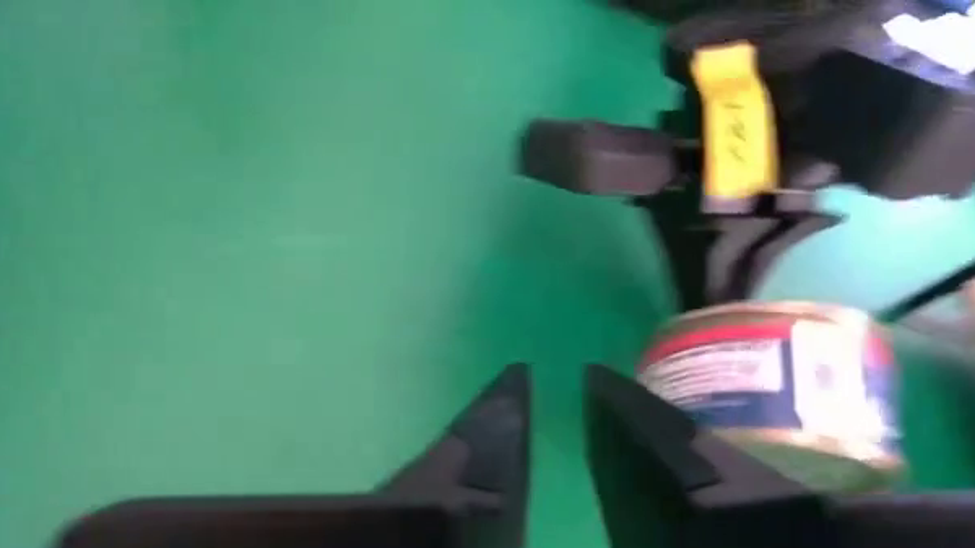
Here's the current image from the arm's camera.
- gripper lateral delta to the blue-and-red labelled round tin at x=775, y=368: right: 2 inches
